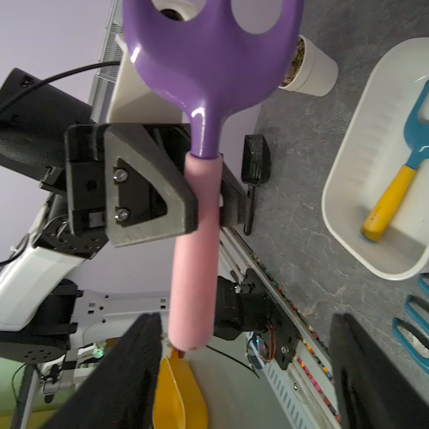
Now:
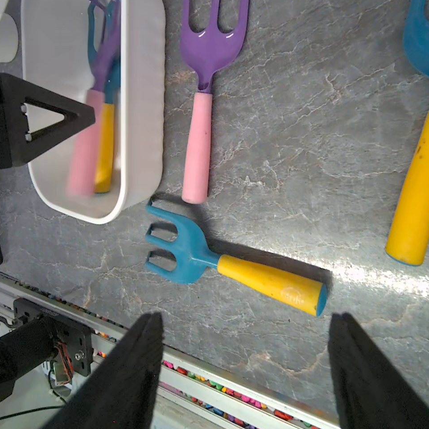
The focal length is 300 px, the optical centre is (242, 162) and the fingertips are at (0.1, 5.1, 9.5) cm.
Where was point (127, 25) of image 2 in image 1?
out of view
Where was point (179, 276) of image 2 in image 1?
out of view
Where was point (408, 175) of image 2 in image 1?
out of view
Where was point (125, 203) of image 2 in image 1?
[414, 275]
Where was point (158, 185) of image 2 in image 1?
out of view
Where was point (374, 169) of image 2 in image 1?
out of view
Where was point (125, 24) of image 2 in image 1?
out of view
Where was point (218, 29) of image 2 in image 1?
out of view
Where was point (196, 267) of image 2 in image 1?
out of view
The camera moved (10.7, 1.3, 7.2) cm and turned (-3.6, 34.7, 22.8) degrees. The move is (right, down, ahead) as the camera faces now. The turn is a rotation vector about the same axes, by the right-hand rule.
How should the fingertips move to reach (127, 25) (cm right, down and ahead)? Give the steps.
In image 1: out of view, so can't triangulate
Estimated depth ≈ 25.8 cm
Right of the camera ≈ -9.9 cm
Down from the camera ≈ -11.0 cm
From the fingertips = (right, down, depth) - fingertips = (-9.9, -11.0, 25.8) - (0.1, 5.1, 9.5) = (-10.0, -16.1, 16.3) cm
Between the fingers? no
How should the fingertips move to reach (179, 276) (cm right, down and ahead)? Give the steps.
In image 1: out of view, so can't triangulate
Estimated depth ≈ 31.8 cm
Right of the camera ≈ -6.7 cm
Down from the camera ≈ 11.3 cm
From the fingertips = (right, down, depth) - fingertips = (-6.7, 11.3, 31.8) - (0.1, 5.1, 9.5) = (-6.8, 6.2, 22.3) cm
Between the fingers? no
